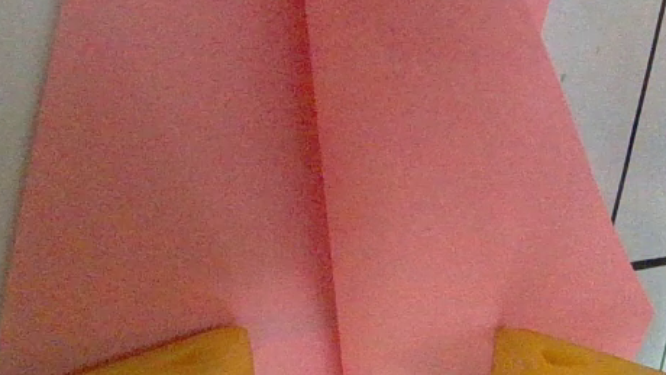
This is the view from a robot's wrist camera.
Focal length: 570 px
[request] Which side of the fingers is the pink paper at (468, 219) on, and how far over? No need to be exact.
[reply] 2 centimetres right
[request] How much approach distance remains between the fingertips and the pink paper at (468, 219)? No need to be exact.
[reply] about 2 centimetres
